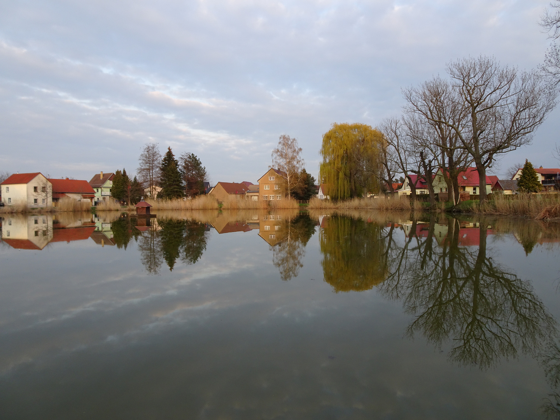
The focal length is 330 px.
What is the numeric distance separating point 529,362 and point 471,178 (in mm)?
53422

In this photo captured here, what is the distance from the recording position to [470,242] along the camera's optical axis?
27.5 feet

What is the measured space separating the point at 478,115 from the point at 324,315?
2276 cm

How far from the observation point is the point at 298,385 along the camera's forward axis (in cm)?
225

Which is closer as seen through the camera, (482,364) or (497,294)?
(482,364)

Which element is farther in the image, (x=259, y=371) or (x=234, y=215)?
(x=234, y=215)

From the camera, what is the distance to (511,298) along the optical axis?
399 centimetres

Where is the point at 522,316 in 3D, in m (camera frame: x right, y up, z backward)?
(2.53, -1.11, -3.44)

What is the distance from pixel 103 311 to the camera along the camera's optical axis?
12.5 ft

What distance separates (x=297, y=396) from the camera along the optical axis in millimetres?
2148

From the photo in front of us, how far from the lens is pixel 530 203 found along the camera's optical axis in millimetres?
15750

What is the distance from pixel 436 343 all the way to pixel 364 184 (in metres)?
33.0

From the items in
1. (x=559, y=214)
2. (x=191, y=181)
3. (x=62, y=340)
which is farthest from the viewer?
(x=191, y=181)

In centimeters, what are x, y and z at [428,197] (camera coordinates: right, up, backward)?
(1612, 133, -3575)

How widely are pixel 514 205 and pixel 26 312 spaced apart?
20251 millimetres

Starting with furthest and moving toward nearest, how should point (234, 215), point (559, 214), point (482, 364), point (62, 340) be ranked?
point (234, 215)
point (559, 214)
point (62, 340)
point (482, 364)

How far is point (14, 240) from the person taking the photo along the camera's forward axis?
10.8 meters

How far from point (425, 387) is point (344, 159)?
109 ft

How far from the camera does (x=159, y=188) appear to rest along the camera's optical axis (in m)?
60.2

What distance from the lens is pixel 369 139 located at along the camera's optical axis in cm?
3344

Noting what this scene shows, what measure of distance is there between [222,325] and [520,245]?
7655 millimetres

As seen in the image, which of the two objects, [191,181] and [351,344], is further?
[191,181]

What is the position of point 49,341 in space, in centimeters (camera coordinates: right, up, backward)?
(-212, -121, -304)
